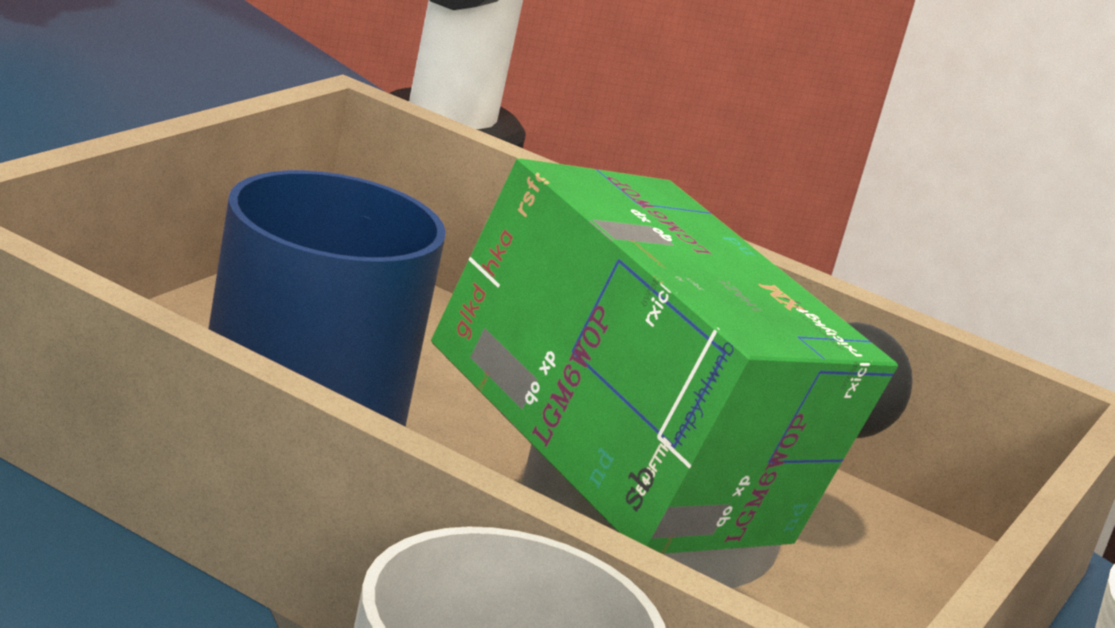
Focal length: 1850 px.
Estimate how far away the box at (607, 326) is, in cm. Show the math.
True span ~ 13.9 cm
Edge pixels: (484, 227), (820, 498)
Span in pixels = sqrt((820 - 484)**2 + (498 - 227)**2) = 432 px
Depth = focal length * true span / span in pixels = 1850 * 13.9 / 432 = 59.5 cm
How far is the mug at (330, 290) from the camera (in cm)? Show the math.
True span ~ 7.4 cm
Edge pixels: (218, 267), (428, 311)
Span in pixels = sqrt((428 - 218)**2 + (311 - 267)**2) = 215 px
Depth = focal length * true span / span in pixels = 1850 * 7.4 / 215 = 63.7 cm
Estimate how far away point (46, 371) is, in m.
0.610
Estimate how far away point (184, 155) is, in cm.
74.1
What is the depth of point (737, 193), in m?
3.049
